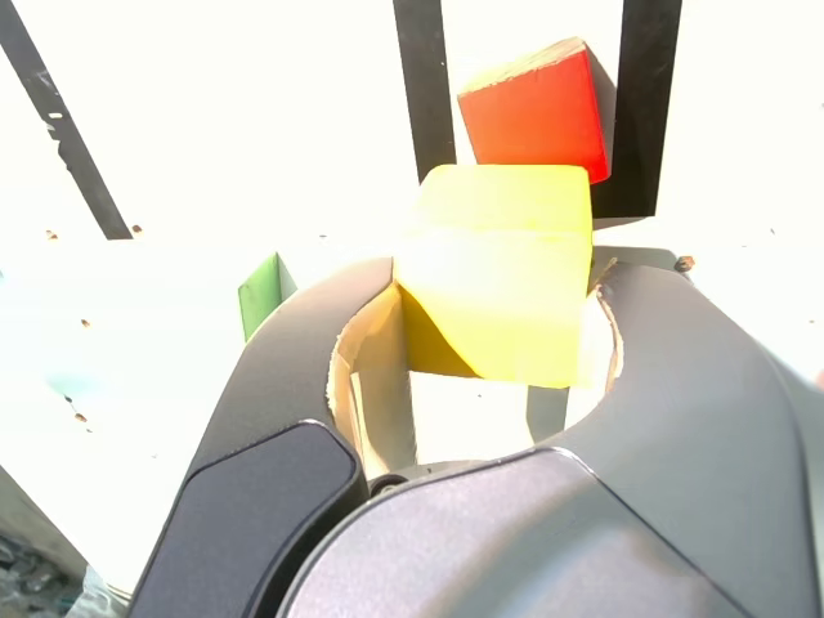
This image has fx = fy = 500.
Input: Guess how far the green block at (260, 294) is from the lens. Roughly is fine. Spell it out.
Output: twenty-five centimetres
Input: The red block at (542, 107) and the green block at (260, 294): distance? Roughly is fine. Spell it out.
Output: sixteen centimetres
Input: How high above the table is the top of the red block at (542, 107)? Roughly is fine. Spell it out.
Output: four centimetres
